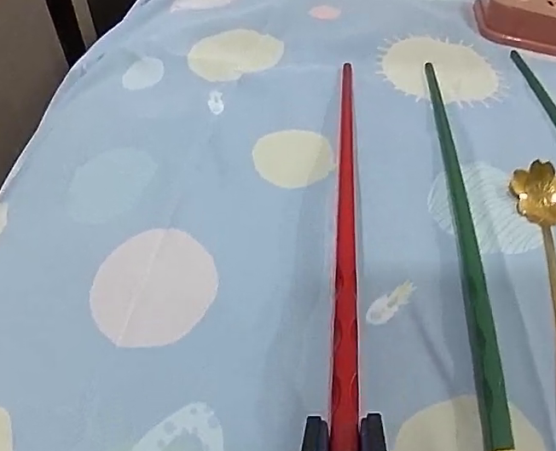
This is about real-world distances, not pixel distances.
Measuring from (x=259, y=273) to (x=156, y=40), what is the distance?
0.607 ft

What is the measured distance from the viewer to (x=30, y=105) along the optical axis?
0.643 m

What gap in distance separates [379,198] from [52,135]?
0.540 ft

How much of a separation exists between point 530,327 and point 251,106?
0.154 metres

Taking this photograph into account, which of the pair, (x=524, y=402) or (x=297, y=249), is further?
(x=297, y=249)

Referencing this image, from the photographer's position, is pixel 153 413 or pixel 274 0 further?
pixel 274 0

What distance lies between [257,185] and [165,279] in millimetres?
53

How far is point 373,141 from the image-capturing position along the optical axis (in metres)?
0.219

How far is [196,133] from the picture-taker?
230mm

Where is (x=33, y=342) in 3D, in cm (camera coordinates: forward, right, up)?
(16.5, -8.6, -3.7)

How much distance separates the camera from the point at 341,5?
309mm

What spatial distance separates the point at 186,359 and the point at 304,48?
0.185 m

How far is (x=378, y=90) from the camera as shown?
9.59 inches

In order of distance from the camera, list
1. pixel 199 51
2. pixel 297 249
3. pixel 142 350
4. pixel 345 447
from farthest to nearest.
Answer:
1. pixel 199 51
2. pixel 297 249
3. pixel 142 350
4. pixel 345 447

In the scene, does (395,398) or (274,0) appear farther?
(274,0)

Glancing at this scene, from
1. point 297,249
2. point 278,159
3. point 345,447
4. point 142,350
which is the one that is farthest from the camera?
point 278,159

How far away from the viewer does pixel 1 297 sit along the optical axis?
180 mm

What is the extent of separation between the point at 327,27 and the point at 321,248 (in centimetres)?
16.4

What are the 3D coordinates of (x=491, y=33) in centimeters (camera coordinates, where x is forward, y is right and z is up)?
(27.8, 12.1, 11.7)

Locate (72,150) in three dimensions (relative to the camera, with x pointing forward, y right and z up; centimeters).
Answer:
(23.4, -9.7, 3.7)

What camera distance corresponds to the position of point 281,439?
0.450 feet

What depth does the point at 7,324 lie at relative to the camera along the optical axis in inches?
6.74

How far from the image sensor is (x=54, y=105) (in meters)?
0.281
